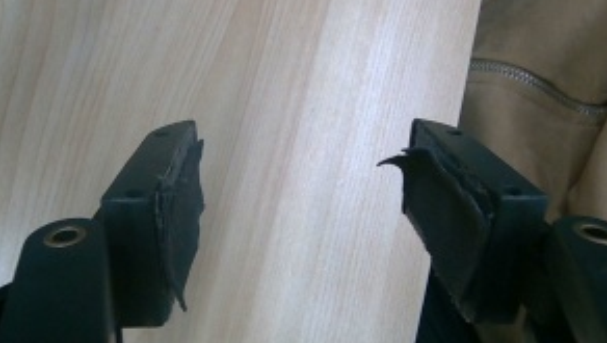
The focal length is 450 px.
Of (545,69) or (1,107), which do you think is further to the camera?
(545,69)

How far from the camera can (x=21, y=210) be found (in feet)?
0.64

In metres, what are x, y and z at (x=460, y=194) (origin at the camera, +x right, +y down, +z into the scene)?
(0.030, 0.004, 0.089)

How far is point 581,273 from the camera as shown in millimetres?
66

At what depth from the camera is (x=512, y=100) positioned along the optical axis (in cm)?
25.5

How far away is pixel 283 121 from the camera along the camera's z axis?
0.23 meters

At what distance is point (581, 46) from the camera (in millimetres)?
254

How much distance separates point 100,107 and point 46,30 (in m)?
0.04

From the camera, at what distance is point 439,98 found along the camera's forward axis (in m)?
0.25

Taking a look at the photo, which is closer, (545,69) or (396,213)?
(396,213)

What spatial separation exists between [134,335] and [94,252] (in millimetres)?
153

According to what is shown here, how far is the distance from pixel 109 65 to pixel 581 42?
0.820 ft

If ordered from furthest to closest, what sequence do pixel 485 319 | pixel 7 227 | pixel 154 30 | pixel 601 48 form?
pixel 601 48
pixel 154 30
pixel 7 227
pixel 485 319

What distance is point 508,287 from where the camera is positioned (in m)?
0.08

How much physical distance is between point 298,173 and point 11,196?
0.13 m

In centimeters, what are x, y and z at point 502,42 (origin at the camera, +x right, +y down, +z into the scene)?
(11.5, -7.5, 26.7)

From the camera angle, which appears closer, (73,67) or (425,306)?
(73,67)

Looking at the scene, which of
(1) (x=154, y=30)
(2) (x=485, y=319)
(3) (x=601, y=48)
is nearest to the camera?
(2) (x=485, y=319)

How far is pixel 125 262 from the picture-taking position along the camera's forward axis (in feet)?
0.26

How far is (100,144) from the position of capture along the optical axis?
0.675ft

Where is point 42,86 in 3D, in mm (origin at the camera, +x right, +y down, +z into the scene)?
(-122, -40, 202)

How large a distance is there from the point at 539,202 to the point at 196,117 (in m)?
0.17
